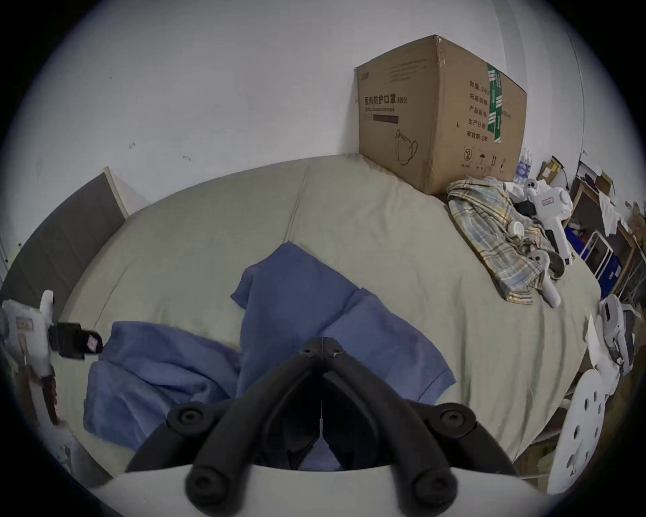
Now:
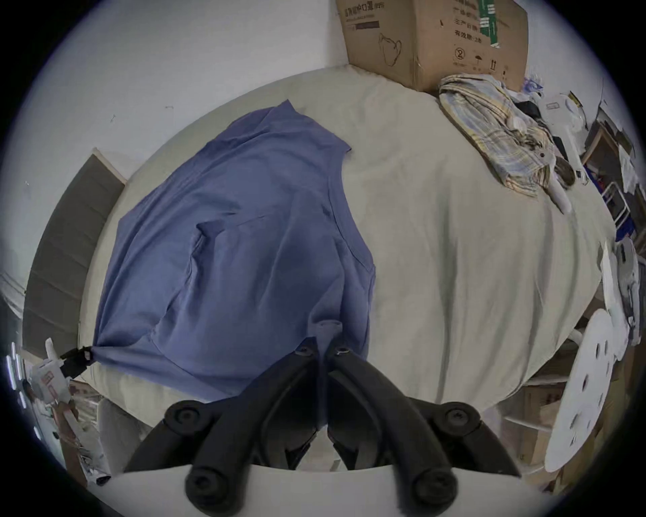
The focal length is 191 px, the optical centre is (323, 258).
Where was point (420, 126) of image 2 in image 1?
[435, 241]
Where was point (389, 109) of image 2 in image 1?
[406, 220]
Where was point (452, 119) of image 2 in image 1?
[460, 231]
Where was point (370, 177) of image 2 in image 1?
[399, 304]
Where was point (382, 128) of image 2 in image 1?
[403, 244]
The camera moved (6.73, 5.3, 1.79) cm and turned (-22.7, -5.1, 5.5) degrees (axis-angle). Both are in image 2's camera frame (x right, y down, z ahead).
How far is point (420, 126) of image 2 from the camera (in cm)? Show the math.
Match in image 1: (435, 241)
Lens distortion: too large to triangulate
Estimated depth ≈ 25.0 cm
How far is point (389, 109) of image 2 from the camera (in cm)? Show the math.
Match in image 1: (406, 220)
Lens distortion: too large to triangulate
Estimated depth ≈ 28.9 cm
